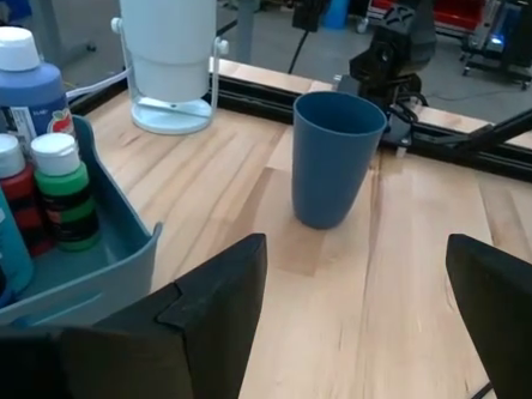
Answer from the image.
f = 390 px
Q1. Please indicate whether the robot's gripper is to the left or right of the white cap located at (11, 44) in the image.
A1. right

Q2. answer left or right: which way must the red paint bottle located at (2, 151) move to be horizontally centred in the image?
A2. right

Q3. Camera directions only: what left/right, up/down and forward/back move takes the green-labelled paint bottle located at (61, 175) to the red paint bottle located at (2, 151)? (Unit: inches) Positive means right and up and forward.
A3. -1.0, 0.6, -0.8

Q4. Regarding the picture, is the white cap located at (11, 44) down or up from the red paint bottle located at (2, 151)?
A4. up

